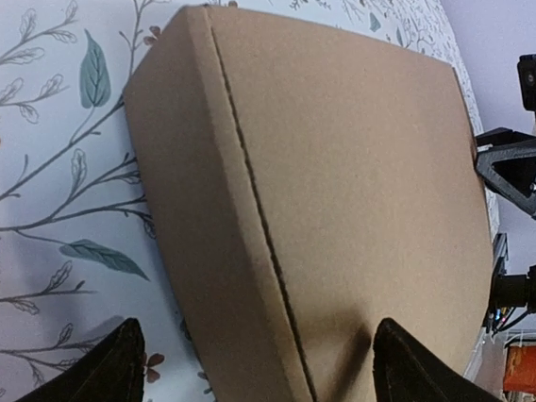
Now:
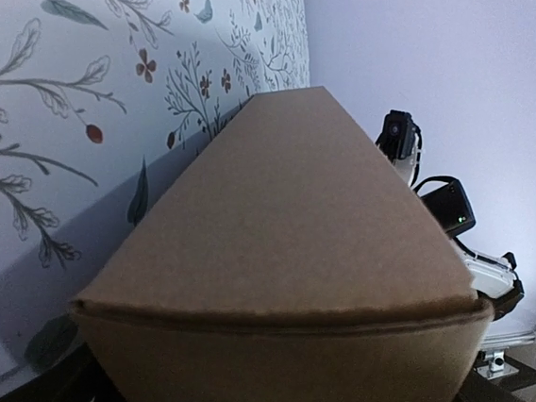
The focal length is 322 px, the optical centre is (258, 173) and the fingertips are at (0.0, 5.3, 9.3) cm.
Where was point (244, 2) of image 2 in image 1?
[351, 10]
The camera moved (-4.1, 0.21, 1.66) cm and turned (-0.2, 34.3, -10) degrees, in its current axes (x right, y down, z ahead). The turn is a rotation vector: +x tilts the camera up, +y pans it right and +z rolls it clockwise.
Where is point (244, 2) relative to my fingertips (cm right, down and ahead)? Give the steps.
Same point in image 1: (351, 10)
Lens distortion: too large to triangulate
Depth: about 25.4 cm
Right of the camera: about -1.2 cm
Down from the camera: about -15.0 cm
From the fingertips = (right, down, depth) - fingertips = (-1.2, -15.0, 25.4) - (0.0, 5.3, 9.3) = (-1.2, -20.3, 16.1) cm
If I closed now, would that point be between the fingertips? no
